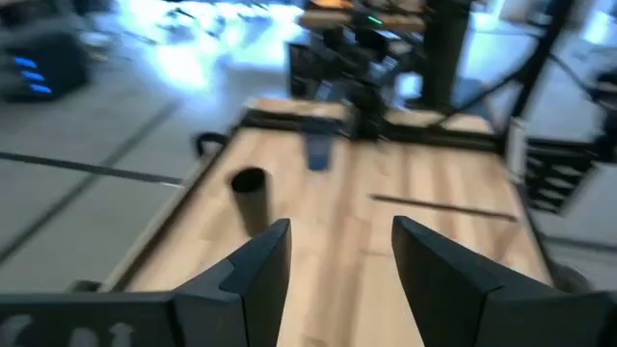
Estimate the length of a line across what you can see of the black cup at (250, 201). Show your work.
Real span ≈ 5.5 cm
Edges: (236, 202), (267, 201)
Apparent span = √((267 − 236)² + (202 − 201)²) = 31 px
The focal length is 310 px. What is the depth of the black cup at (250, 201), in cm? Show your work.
Depth = focal length × real span ÷ apparent span = 310 × 5.5 ÷ 31 = 55.0 cm
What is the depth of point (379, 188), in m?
0.74
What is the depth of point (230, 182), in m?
0.57
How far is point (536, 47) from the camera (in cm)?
64.9
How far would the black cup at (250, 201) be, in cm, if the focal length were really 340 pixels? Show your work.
Depth = focal length × real span ÷ apparent span = 340 × 5.5 ÷ 31 = 60.3 cm
